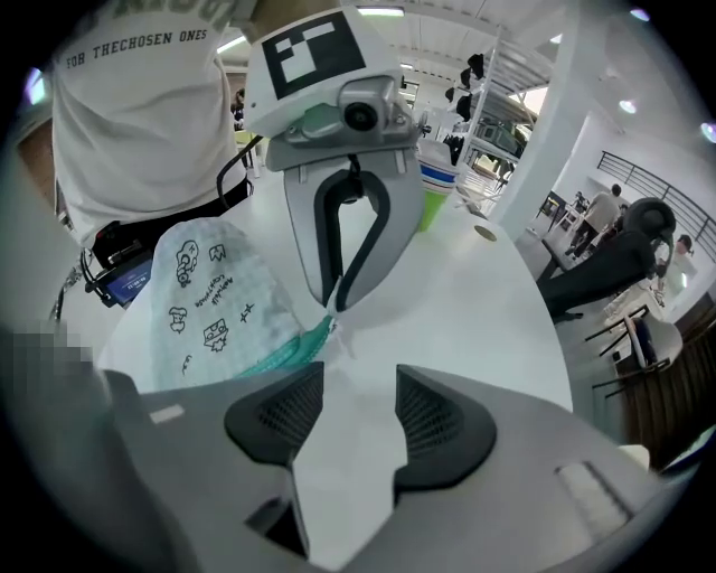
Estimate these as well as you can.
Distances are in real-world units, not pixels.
The spot at pixel [253, 253] to the spot at pixel [216, 243], how far?
37 mm
Say the depth of the spot at pixel [216, 243].
127 mm
Is the spot at pixel [411, 254] at less than 400 mm from the camera? Yes or no?
yes
Estimate the distance between the camera and the spot at pixel [375, 421].
103 mm
Estimate the distance that separates the spot at pixel [233, 255] and the spot at pixel [346, 281].
114 mm
What's the distance from my viewpoint to the spot at pixel [233, 255]?
135 mm
Roughly how far is the spot at pixel [411, 254] from the spot at pixel [375, 421] in the actual scene?
204 mm
Does the spot at pixel [346, 281] or the spot at pixel [273, 249] sit farther from the camera?
the spot at pixel [273, 249]
